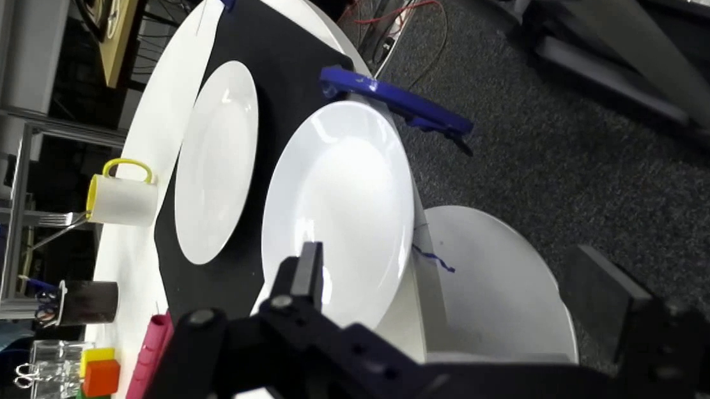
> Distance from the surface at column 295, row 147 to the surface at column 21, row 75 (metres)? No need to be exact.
4.40 m.
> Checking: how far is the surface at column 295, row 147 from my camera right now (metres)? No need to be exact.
0.39 m.
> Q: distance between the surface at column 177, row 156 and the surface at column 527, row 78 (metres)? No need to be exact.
0.82 m.
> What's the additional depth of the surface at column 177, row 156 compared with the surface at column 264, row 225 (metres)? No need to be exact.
0.31 m.
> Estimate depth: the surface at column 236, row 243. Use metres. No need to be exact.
0.49 m.
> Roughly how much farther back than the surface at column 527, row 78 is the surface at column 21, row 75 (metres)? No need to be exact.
2.61 m.
